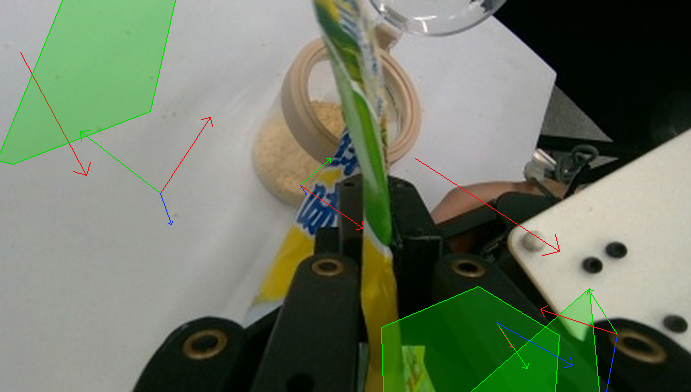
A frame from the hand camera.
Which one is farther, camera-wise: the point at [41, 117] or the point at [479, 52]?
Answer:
the point at [479, 52]
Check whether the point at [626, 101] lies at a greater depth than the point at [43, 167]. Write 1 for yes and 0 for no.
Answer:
1
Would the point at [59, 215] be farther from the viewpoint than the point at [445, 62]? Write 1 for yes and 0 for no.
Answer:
0
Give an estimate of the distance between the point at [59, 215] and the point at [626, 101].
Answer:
147.1 centimeters
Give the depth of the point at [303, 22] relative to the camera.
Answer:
32.7 centimeters
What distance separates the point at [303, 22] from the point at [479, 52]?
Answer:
19.7 centimeters
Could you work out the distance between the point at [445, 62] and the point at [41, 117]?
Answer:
33.7 centimeters
